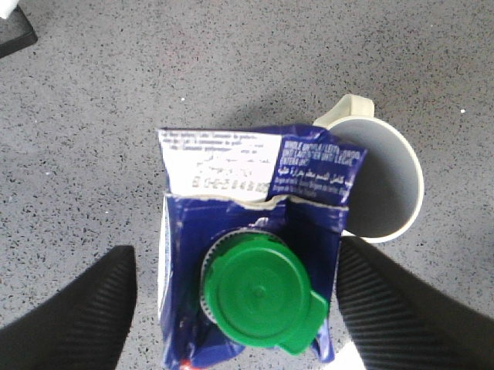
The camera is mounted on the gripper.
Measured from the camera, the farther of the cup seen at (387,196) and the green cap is the cup.
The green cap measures four centimetres across.
